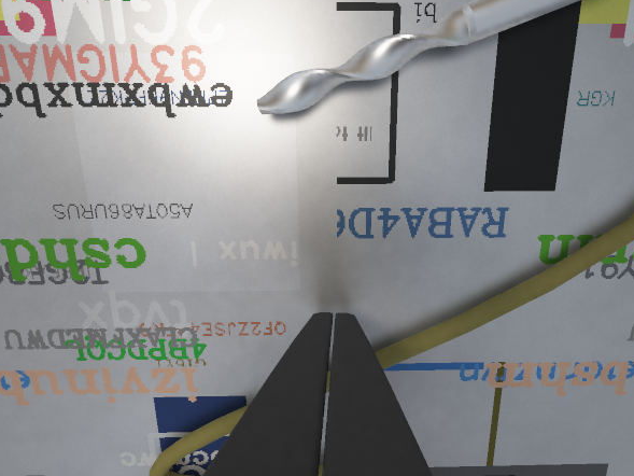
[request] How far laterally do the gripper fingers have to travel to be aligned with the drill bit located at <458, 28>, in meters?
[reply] 0.037 right
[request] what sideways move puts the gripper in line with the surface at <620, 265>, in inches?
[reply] 4.2 right
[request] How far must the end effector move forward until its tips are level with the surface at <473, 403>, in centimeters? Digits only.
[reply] 0.8
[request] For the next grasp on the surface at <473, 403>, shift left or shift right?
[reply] right
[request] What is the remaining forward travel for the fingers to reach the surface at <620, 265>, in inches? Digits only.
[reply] 0.4
